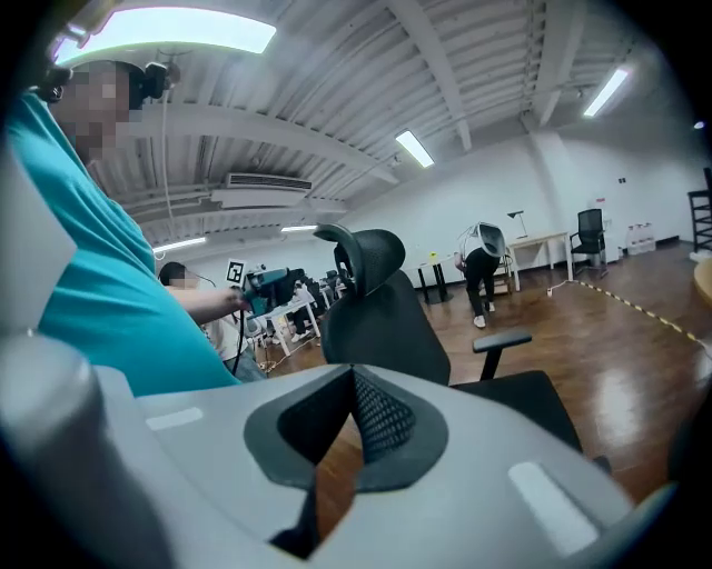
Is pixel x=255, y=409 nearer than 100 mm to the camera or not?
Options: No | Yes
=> Yes
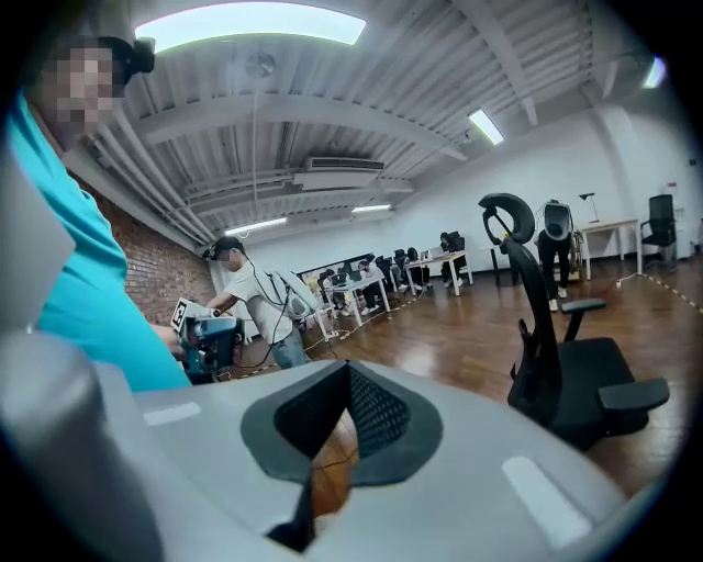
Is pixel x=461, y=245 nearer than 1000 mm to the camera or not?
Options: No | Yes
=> No
